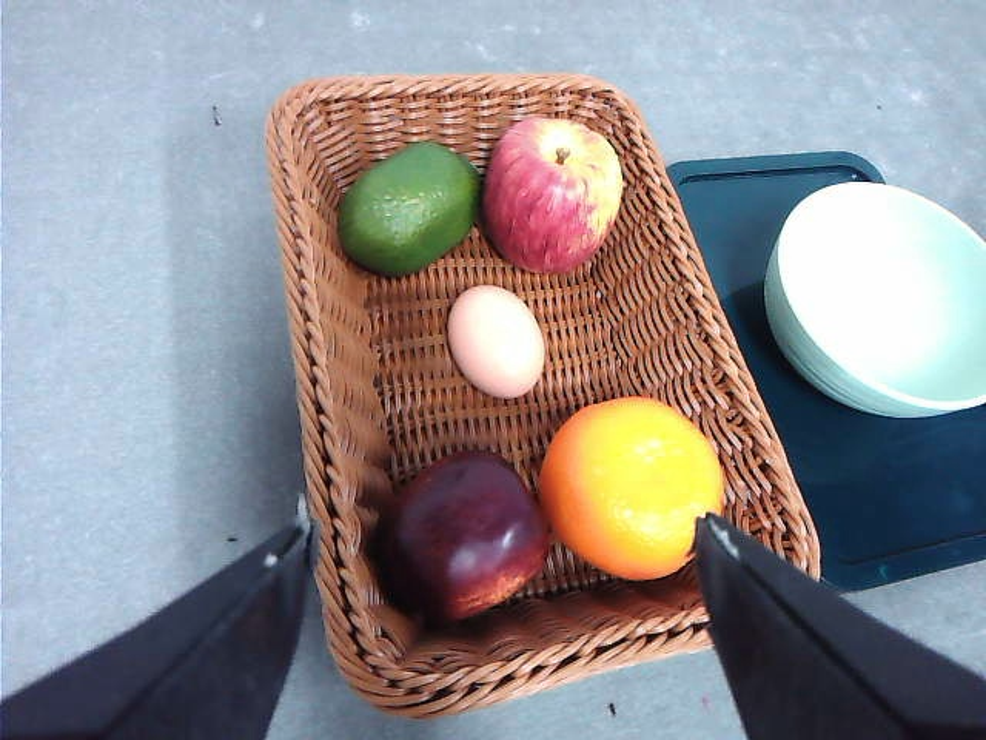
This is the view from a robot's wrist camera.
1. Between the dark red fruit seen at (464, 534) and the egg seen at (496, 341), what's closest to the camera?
dark red fruit
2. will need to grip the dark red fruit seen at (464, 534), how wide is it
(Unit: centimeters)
6.9
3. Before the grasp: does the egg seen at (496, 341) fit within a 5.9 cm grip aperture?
yes
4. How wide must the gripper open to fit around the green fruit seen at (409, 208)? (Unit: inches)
2.2
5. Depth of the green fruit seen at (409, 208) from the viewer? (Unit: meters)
0.336
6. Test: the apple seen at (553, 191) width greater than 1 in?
yes
